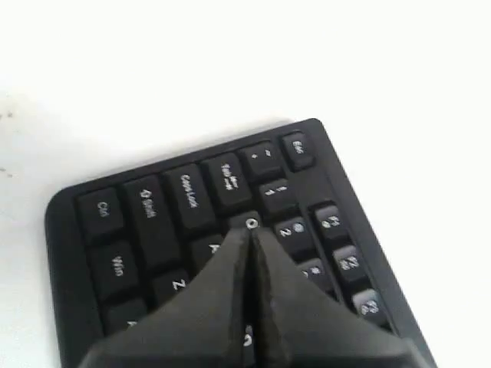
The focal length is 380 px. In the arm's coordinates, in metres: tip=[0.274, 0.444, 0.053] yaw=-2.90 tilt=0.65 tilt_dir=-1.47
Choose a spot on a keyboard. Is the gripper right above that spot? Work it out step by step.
Keyboard: pixel (132, 234)
Spot straight below the gripper: (231, 276)
Gap right in the image ≈ -0.044 m
Gap up in the image ≈ 0.017 m
Image right, in the arm's axes = (cos(yaw), sin(yaw)) = (cos(-2.90), sin(-2.90)) = (-0.971, -0.239)
Image up, in the arm's axes = (-sin(yaw), cos(yaw)) = (0.239, -0.971)
Move = gap right · image right + gap up · image up = -0.044 · (-0.971, -0.239) + 0.017 · (0.239, -0.971) = (0.047, -0.006) m
Target = tip + move = (0.274, 0.444) + (0.047, -0.006) = (0.321, 0.438) m
Length of the move = √(0.047² + (-0.006)²) = 0.047 m
Lined up (within 0.02 m)? 0.047 ≥ 0.02, so no
